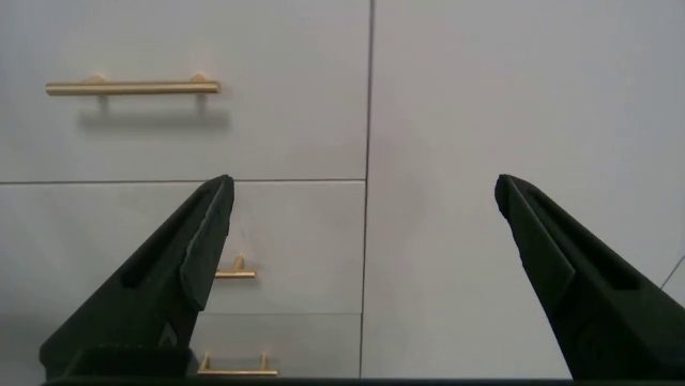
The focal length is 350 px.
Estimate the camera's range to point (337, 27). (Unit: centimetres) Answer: Around 30.9 centimetres
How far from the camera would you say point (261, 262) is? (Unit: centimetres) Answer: Around 44.4 centimetres
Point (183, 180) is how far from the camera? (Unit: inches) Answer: Around 15.2 inches
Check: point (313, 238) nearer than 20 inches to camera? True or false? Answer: True
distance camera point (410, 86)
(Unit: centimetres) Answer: Around 33.8 centimetres
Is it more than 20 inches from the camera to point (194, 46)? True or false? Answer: False
